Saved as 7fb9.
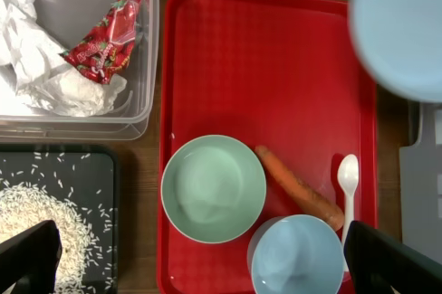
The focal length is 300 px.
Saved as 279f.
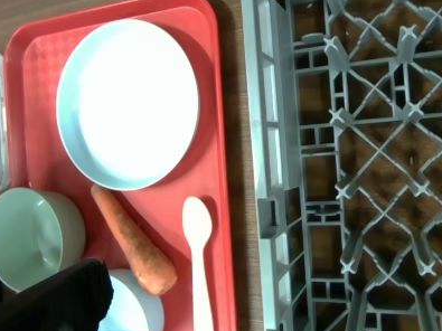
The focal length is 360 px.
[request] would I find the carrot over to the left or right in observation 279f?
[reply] left
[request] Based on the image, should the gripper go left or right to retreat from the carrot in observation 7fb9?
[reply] left
